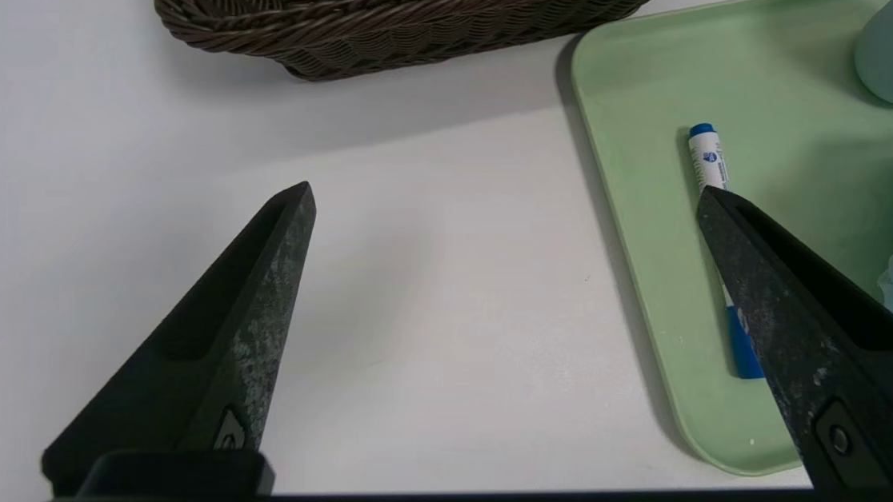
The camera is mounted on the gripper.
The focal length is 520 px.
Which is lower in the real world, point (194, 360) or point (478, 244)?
Point (478, 244) is lower.
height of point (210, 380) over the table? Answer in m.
It's 0.219 metres up.
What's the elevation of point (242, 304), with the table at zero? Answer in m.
It's 0.208 metres up.
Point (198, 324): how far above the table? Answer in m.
It's 0.211 metres up.
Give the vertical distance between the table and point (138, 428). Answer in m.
Its height is 0.224 metres.
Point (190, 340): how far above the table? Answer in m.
It's 0.214 metres up.
